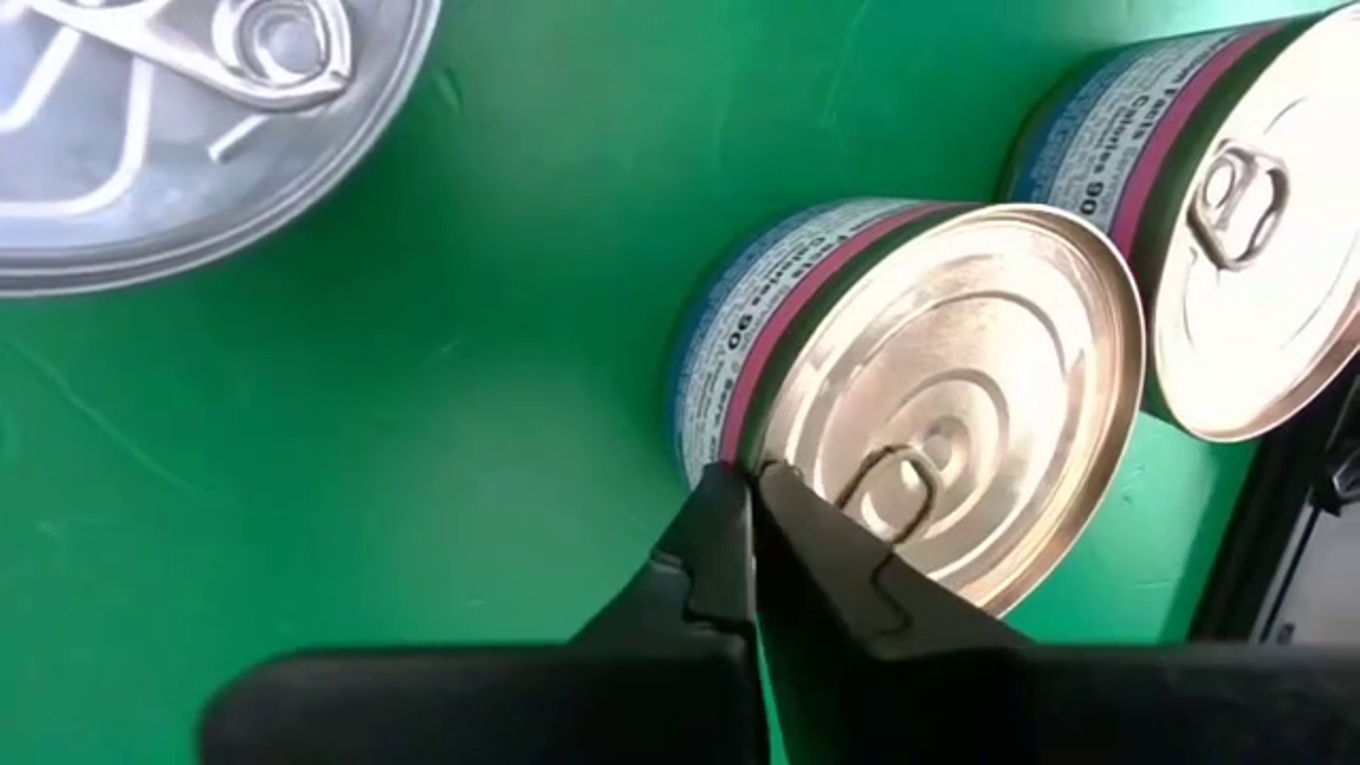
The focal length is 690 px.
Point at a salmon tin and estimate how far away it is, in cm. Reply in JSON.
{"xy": [908, 349], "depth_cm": 11.3}
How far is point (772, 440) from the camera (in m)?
0.11
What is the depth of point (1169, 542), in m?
0.23
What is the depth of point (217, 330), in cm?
10.5
